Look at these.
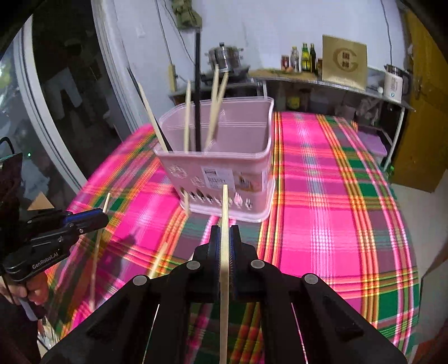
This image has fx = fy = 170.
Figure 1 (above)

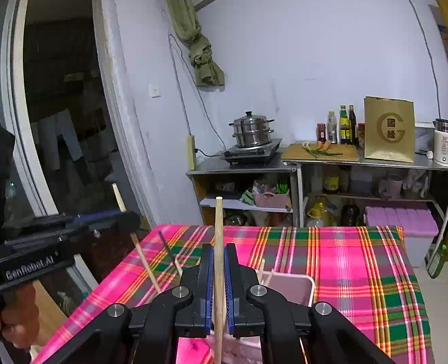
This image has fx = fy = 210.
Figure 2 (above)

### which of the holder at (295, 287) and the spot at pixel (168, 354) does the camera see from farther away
The holder at (295, 287).

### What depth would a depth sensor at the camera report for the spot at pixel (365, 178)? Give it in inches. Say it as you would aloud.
Forty-six inches.

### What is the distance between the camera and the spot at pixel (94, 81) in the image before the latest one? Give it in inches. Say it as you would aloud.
Seventy-three inches.

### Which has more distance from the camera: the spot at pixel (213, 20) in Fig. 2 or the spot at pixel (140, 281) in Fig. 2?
The spot at pixel (213, 20) in Fig. 2.

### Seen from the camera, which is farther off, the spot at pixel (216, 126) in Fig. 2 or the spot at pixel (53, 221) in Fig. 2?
The spot at pixel (216, 126) in Fig. 2.

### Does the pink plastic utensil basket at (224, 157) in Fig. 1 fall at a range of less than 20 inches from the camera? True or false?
True.

